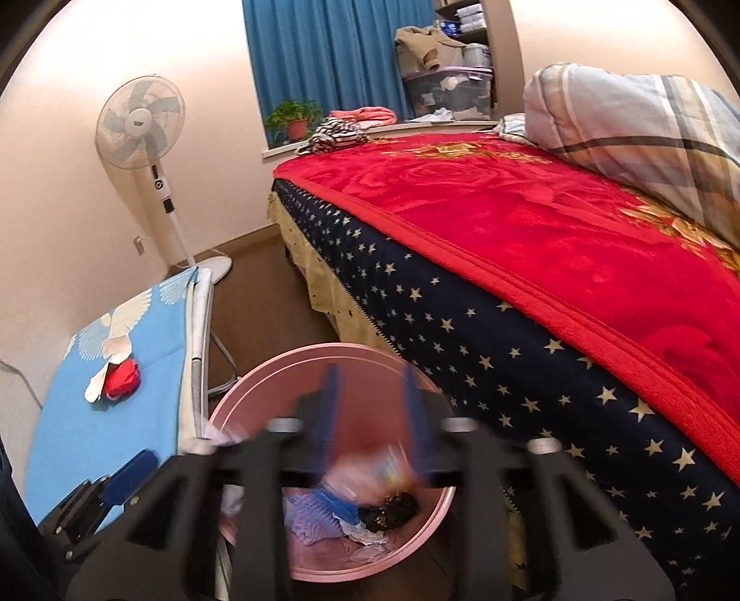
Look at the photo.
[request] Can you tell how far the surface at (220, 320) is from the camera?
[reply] 1.030 m
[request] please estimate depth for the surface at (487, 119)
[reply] 1.818 m
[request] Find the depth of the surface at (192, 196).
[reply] 1.248 m
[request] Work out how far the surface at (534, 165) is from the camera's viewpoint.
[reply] 0.417 m
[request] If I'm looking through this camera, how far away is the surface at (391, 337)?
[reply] 0.304 m
